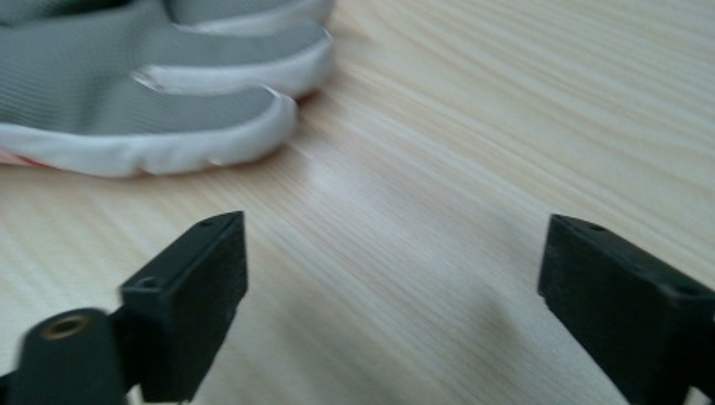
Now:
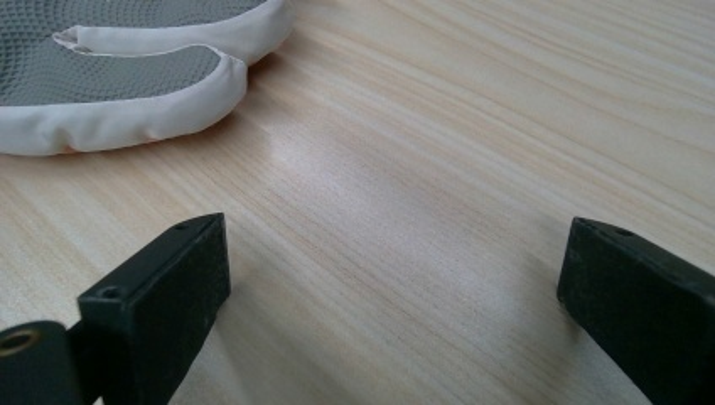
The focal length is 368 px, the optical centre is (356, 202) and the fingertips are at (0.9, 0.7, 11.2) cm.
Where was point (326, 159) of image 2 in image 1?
[360, 184]
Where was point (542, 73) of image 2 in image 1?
[553, 110]
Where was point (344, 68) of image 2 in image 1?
[377, 101]
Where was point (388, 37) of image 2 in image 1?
[416, 73]
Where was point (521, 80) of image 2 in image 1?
[535, 116]
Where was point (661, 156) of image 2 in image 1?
[658, 190]
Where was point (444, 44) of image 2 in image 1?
[465, 81]
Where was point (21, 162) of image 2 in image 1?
[100, 182]
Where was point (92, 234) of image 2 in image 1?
[160, 244]
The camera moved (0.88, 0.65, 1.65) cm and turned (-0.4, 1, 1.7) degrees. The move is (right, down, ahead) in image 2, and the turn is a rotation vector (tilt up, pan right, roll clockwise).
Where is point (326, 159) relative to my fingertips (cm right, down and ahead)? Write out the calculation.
Same point in image 1: (360, 184)
Lens distortion: small
Without the rotation = (360, 184) rotated by (0.4, -1, -1.7) degrees = (353, 181)
Disparity in x = 353 - 326 = 27 px
Pixels from centre = 353 - 356 = -3 px
Depth = (focal length * move right - pixels from centre * move ahead) / disparity = (368 * 0.88 - (-3) * 1.65) / 27 = (323.84 - (-4.95)) / 27 = 328.79 / 27 = 12.2 cm
Right of the camera = (x - centre x) * depth / focal length = (326 - 356) * 12.2 / 368 = -1.0 cm
Down from the camera = (y - centre y) * depth / focal length = (159 - 202) * 12.2 / 368 = -1.4 cm
From the fingertips = (right, down, depth) - fingertips = (-1.0, -1.4, 12.2) - (0.9, 0.7, 11.2) = (-1.9, -2.1, 1.0) cm
Between the fingers? no
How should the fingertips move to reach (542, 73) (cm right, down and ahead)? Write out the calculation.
Same point in image 1: (553, 110)
Lens distortion: small
Without the rotation = (553, 110) rotated by (0.4, -1, -1.7) degrees = (542, 102)
Disparity in y = 102 - 73 = 29 px
Pixels from centre = 102 - 202 = -100 px
Depth = (focal length * move down - pixels from centre * move ahead) / disparity = (368 * 0.65 - (-100) * 1.65) / 29 = (239.2 - (-165)) / 29 = 404.2 / 29 = 13.9 cm
Right of the camera = (x - centre x) * depth / focal length = (542 - 356) * 13.9 / 368 = 7.0 cm
Down from the camera = (y - centre y) * depth / focal length = (73 - 202) * 13.9 / 368 = -4.9 cm
From the fingertips = (right, down, depth) - fingertips = (7.0, -4.9, 13.9) - (0.9, 0.7, 11.2) = (6.1, -5.6, 2.7) cm
Between the fingers? no
